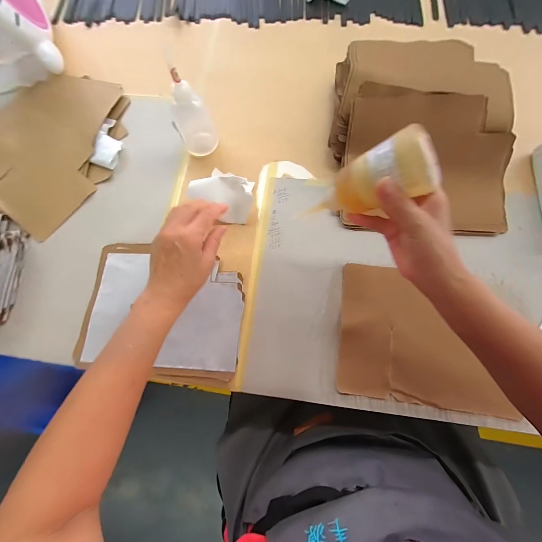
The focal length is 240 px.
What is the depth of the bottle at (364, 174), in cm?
27.1
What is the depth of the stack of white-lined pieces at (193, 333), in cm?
39.0
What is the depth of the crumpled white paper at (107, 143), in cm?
48.1
